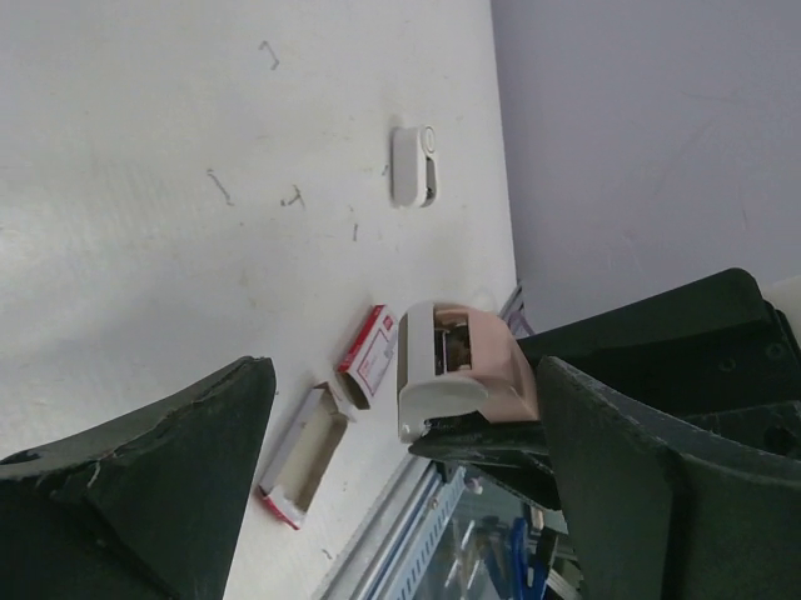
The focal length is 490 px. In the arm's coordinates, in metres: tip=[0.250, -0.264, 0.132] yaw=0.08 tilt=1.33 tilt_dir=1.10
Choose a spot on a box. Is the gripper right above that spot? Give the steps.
Box: pixel (363, 369)
Spot straight below the gripper: (401, 364)
Offset right in the picture: about 0.151 m (measured in the arm's xy plane; from this camera angle, the point appears left of the landing spot)
Offset up in the picture: about -0.007 m
Picture right, in the arm's axes = (cos(yaw), sin(yaw)) = (cos(0.08), sin(0.08)) = (0.997, 0.080)
Picture up, in the arm's axes = (-sin(yaw), cos(yaw)) = (-0.080, 0.997)
Move = offset right * picture right + offset up * picture up = 0.151 * (0.997, 0.080) + (-0.007) * (-0.080, 0.997) = (0.151, 0.005) m
Goal = tip + move = (0.250, -0.264) + (0.151, 0.005) = (0.401, -0.259) m
Distance to move = sqrt(0.151^2 + 0.005^2) = 0.151 m
Lined up (within 0.02 m)? 0.151 >= 0.02, so no
